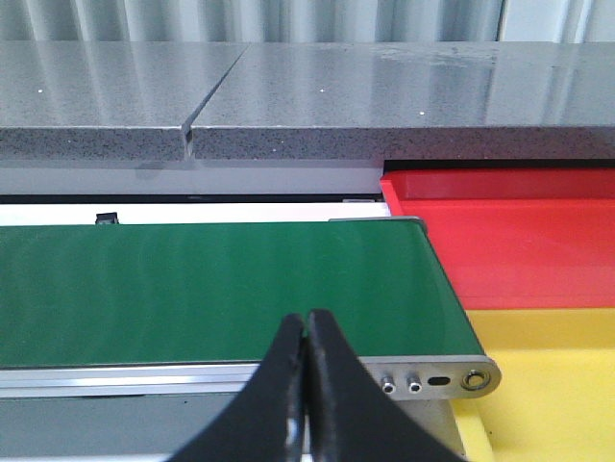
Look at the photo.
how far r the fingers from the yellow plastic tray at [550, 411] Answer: Distance from the claw tips to the yellow plastic tray at [550, 411] is estimated at 256 millimeters.
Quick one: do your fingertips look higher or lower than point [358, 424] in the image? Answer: The fingertips are higher in the image.
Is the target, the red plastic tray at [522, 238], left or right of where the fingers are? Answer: Relative to the gripper, the red plastic tray at [522, 238] is on the right.
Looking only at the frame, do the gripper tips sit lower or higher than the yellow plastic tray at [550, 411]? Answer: In the frame, the gripper tips appear higher than the yellow plastic tray at [550, 411].
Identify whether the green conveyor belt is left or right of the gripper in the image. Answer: In the photo, the green conveyor belt is found to the left of the gripper.
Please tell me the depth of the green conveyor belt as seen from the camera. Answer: The z-distance from the camera to the green conveyor belt is 300 millimeters.
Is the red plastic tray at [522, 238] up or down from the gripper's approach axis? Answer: For pointing at the red plastic tray at [522, 238], the required vertical shift in the gripper's own frame is down.
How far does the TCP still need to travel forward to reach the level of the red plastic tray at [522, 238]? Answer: The forward distance from the fingertips along the approach axis to the red plastic tray at [522, 238] is 354 millimeters.
